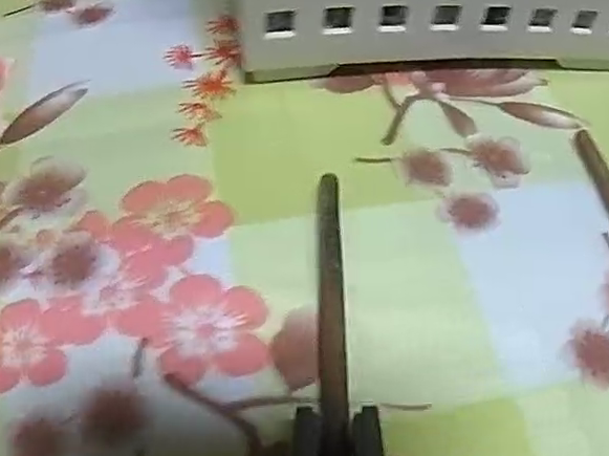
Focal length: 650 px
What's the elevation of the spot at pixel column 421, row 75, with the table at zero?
0.0 cm
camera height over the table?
13.0 cm
